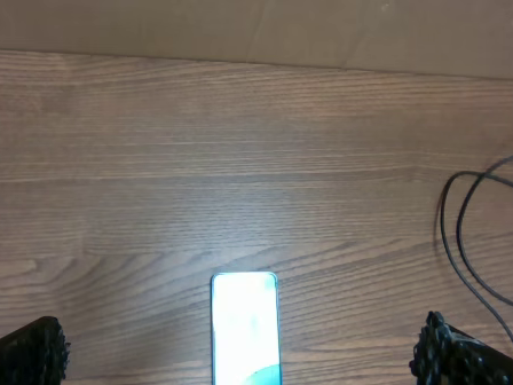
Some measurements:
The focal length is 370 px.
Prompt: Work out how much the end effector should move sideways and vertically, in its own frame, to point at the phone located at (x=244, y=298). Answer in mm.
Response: Left by 3mm, then down by 207mm.

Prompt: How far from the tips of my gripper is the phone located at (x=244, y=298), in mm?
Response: 335mm.

